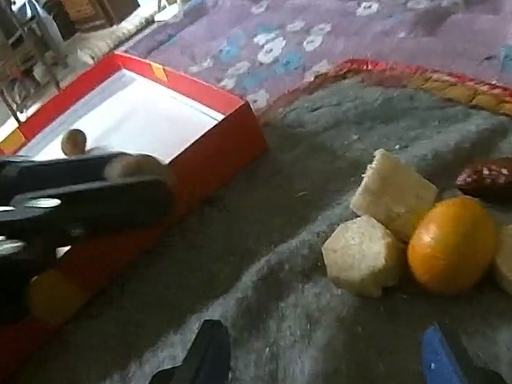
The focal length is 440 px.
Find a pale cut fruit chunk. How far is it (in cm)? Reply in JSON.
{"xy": [393, 192], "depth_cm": 15.3}
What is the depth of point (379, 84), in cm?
23.2
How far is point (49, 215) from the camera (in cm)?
10.4
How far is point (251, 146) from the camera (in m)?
0.219
